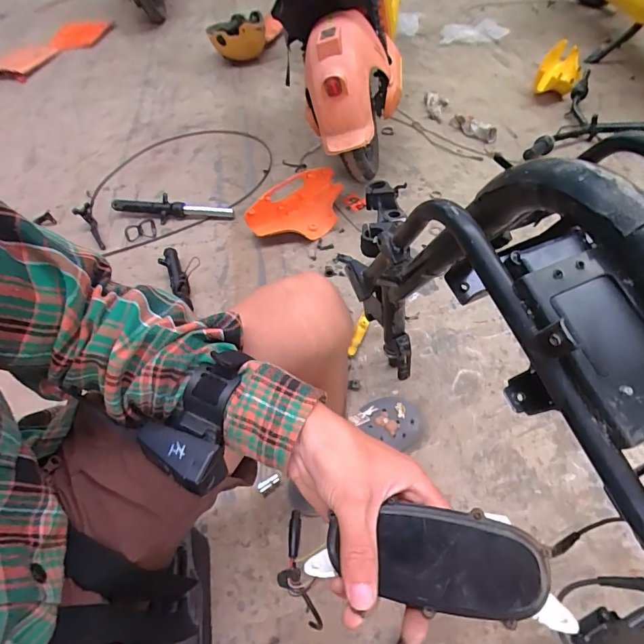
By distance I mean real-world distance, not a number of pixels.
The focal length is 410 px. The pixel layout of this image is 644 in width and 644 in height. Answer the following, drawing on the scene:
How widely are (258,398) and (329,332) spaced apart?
112 millimetres

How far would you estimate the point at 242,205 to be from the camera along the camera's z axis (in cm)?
112.4

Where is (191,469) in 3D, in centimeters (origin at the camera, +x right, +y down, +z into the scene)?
(-9.1, 10.3, 28.7)

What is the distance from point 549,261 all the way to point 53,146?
62.46 inches

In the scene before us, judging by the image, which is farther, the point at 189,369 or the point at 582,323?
the point at 189,369

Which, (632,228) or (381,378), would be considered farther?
(381,378)

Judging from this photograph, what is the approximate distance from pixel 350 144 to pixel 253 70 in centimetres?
81.4

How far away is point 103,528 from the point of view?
0.365m

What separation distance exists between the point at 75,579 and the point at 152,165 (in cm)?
115.8

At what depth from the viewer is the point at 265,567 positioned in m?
0.655

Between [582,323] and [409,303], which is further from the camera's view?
[409,303]

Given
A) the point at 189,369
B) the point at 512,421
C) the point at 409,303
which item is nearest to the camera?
the point at 189,369

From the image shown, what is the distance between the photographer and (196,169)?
1.222 m

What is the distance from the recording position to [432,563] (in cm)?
24.7

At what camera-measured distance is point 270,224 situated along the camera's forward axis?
1.070 m

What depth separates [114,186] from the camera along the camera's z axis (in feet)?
3.950

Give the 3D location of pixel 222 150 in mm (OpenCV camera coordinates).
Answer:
(-306, -525, 1254)

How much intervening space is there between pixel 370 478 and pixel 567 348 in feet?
0.482

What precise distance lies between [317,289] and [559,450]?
0.620 metres

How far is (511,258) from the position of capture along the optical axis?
29.6cm

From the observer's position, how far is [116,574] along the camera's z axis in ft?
1.229

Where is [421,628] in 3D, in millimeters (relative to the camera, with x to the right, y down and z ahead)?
(59, 180, 241)

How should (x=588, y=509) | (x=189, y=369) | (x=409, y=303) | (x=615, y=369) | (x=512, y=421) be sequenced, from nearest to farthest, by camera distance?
(x=615, y=369), (x=189, y=369), (x=588, y=509), (x=512, y=421), (x=409, y=303)
